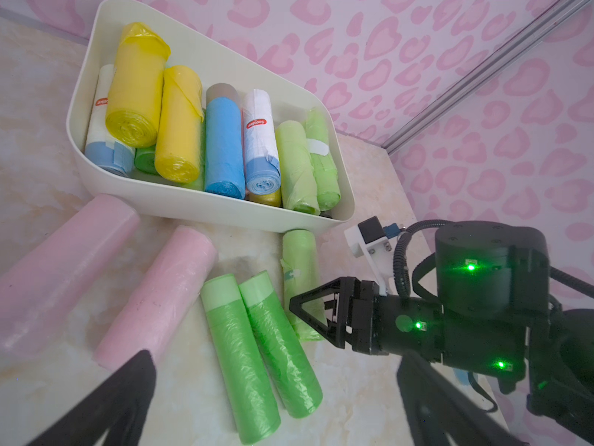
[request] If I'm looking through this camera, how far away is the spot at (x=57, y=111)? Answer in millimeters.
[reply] 259 mm
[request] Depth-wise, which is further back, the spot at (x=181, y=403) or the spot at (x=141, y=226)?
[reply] The spot at (x=141, y=226)
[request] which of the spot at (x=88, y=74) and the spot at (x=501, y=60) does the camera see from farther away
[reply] The spot at (x=501, y=60)
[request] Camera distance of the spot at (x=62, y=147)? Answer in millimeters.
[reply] 249 mm
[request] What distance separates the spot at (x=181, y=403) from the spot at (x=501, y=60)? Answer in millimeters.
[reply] 839 mm
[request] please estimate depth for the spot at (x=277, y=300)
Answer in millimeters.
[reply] 290 mm
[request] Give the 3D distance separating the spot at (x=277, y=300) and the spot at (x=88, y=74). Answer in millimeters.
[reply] 297 mm
